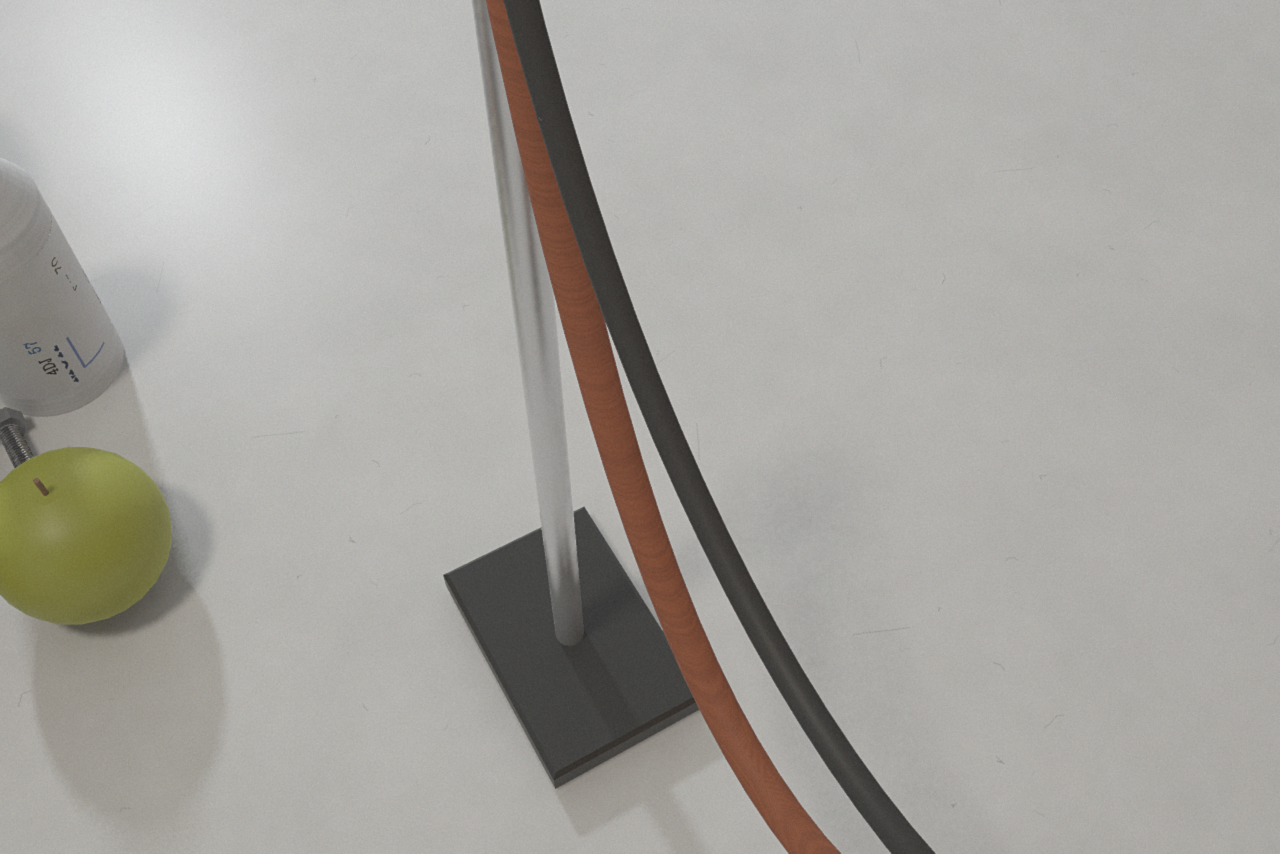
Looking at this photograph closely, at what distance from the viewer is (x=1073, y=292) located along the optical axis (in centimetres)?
67.4

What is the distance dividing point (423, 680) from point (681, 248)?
27.4cm

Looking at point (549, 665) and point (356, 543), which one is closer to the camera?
point (549, 665)

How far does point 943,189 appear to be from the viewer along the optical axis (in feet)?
2.347

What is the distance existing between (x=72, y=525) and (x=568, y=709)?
21.5cm

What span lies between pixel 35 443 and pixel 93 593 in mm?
131

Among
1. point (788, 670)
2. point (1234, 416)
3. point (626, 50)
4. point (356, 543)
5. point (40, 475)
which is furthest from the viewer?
point (626, 50)

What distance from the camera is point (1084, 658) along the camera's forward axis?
0.559 m

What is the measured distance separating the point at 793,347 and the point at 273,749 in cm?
31.4

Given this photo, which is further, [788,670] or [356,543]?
[356,543]

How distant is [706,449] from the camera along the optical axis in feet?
2.032

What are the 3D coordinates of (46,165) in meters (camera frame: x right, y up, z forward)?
(-0.337, 0.149, 0.727)

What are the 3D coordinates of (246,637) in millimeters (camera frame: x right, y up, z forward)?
(-174, -93, 565)

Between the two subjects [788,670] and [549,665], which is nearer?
[788,670]

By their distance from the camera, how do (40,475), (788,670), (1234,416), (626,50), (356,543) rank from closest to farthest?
(788,670) < (40,475) < (356,543) < (1234,416) < (626,50)

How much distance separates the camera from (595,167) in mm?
725

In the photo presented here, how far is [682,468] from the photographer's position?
0.986 ft

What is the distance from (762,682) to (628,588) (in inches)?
2.78

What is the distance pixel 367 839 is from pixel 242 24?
0.519 meters

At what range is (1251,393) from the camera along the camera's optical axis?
63.8 cm

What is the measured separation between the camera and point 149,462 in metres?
0.616

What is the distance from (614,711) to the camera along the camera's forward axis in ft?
1.739

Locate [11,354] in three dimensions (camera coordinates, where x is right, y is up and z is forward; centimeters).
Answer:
(-28.9, 3.3, 58.9)
